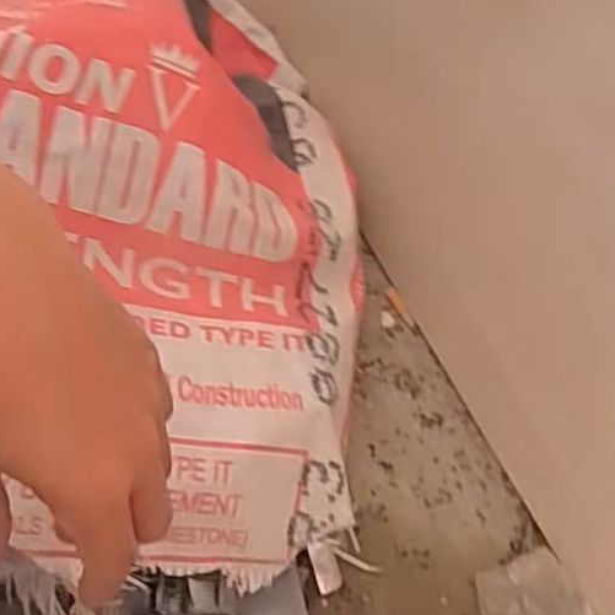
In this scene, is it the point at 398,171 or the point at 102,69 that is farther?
the point at 398,171

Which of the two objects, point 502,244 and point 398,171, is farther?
point 398,171

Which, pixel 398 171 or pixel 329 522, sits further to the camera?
pixel 398 171

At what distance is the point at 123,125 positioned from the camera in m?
0.520

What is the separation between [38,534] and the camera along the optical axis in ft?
1.375

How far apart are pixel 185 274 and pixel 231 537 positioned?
0.168m

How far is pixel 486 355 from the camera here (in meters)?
0.598

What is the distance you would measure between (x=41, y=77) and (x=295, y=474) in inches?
11.19

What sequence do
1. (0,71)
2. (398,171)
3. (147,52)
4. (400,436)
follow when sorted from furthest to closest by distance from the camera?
1. (398,171)
2. (400,436)
3. (147,52)
4. (0,71)

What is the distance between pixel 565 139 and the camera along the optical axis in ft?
1.769

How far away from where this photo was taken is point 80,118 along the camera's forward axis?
50.9 cm

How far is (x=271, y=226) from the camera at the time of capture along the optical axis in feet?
1.839

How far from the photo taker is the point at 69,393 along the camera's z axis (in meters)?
0.249

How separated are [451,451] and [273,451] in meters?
0.156

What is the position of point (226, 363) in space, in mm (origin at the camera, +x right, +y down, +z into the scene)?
(-50, 35, 512)

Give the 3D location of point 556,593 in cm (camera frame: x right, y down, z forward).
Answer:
(15.7, 18.1, 53.4)

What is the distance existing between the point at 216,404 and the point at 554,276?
0.762 feet

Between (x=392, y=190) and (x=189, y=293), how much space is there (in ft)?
0.759

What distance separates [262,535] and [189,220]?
8.00 inches

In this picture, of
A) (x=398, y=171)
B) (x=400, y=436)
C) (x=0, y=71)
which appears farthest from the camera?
(x=398, y=171)

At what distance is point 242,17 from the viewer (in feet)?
2.297

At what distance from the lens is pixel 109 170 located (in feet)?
1.690

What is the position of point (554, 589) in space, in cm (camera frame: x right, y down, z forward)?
(15.6, 17.9, 53.4)
